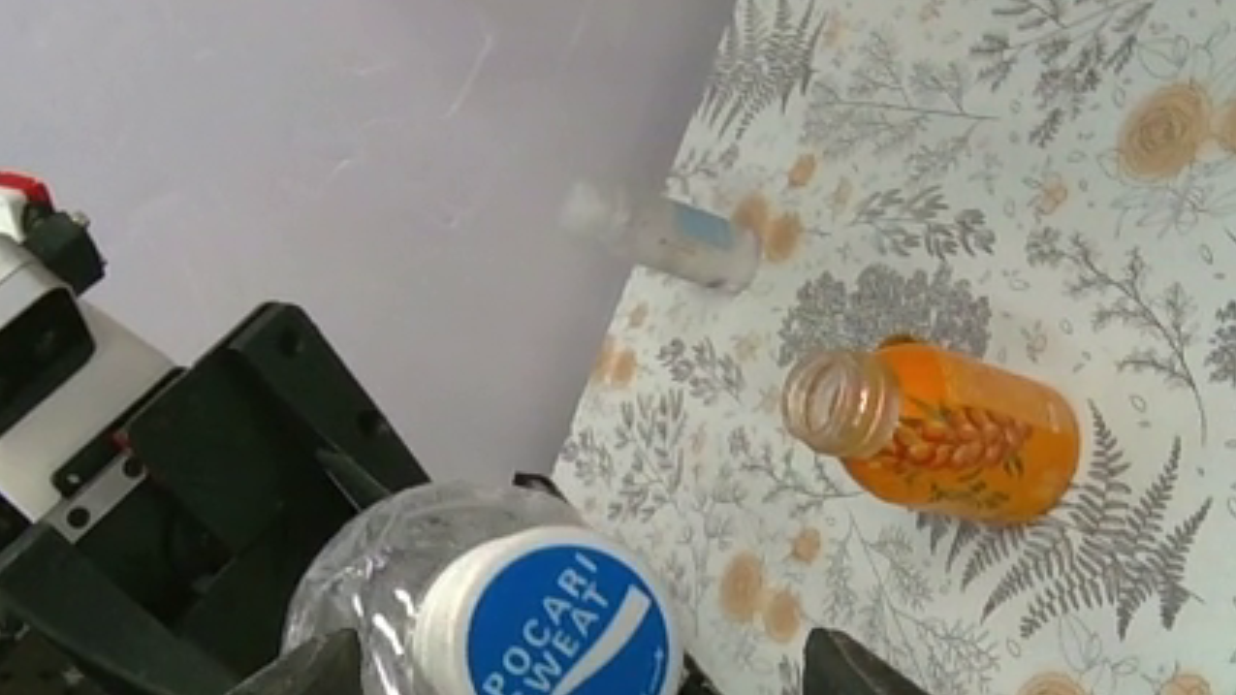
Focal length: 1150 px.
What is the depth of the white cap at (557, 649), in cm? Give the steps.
Physical size: about 3.1 cm
Edge pixels: (422, 683), (673, 621)
Size in the image = sqrt((673 - 422)^2 + (683 - 621)^2) = 259 px
Distance = focal length * physical size / size in the image = 1150 * 3.1 / 259 = 13.8 cm
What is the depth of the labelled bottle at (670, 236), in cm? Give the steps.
Physical size: about 12.2 cm
Edge pixels: (565, 202), (758, 266)
Size in the image = sqrt((758 - 565)^2 + (266 - 202)^2) = 203 px
Distance = focal length * physical size / size in the image = 1150 * 12.2 / 203 = 69.1 cm
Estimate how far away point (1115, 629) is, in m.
0.43
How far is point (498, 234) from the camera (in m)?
0.80
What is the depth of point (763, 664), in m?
0.60
